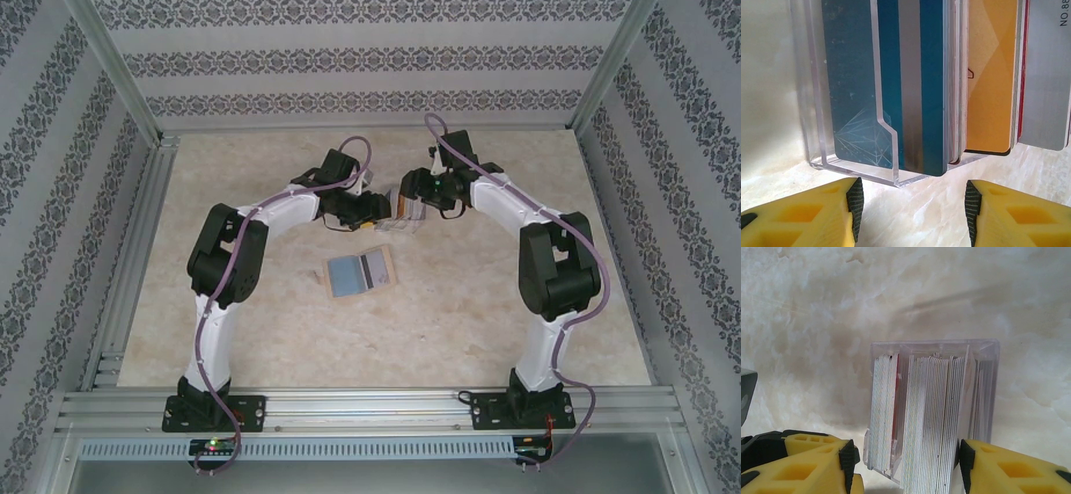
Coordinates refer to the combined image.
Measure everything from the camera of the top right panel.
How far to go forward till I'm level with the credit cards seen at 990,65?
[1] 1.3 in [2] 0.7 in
[1] 1.3 in
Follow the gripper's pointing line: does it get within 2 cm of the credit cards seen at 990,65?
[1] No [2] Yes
[1] No
